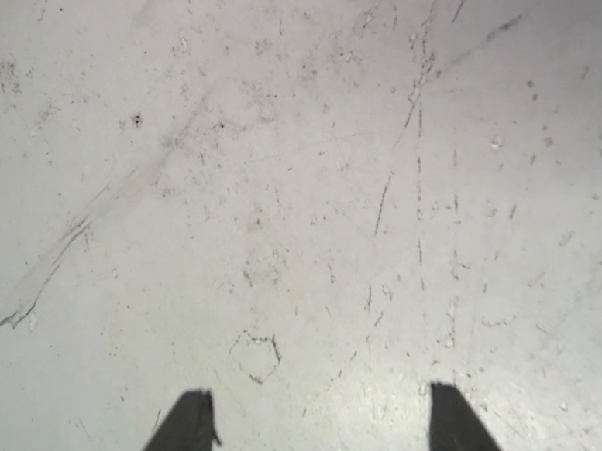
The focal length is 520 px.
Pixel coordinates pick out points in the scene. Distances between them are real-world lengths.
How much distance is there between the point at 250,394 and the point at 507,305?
0.375 feet

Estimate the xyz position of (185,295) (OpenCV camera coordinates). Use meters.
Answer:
(-0.051, 0.027, 0.242)

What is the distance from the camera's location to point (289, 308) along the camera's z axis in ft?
0.70

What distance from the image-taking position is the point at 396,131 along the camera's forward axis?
17.6cm

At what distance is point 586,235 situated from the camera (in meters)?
0.15

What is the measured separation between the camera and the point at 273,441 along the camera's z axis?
23.4 cm

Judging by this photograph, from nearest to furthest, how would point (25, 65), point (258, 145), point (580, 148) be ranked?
point (580, 148), point (258, 145), point (25, 65)

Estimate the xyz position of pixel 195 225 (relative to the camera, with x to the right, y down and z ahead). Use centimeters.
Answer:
(-4.5, -0.2, 23.0)

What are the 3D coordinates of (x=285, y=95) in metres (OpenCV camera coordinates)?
(-0.006, -0.047, 0.194)

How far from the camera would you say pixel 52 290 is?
29.1 centimetres

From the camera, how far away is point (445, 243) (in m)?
0.18

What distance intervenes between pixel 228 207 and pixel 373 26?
92 mm

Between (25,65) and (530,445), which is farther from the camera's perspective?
(25,65)

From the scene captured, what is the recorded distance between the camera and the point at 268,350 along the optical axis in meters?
0.23

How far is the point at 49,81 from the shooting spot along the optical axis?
259 mm

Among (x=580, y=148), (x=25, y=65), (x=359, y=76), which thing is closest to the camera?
(x=580, y=148)

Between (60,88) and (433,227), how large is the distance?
0.632 feet

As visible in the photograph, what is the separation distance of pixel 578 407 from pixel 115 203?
201mm

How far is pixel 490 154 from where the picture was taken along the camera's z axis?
0.16 metres

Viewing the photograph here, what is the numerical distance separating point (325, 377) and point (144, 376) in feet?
0.32

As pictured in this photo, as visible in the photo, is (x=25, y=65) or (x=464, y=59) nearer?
(x=464, y=59)

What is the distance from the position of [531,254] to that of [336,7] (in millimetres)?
100

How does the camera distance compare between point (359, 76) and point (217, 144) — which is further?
point (217, 144)
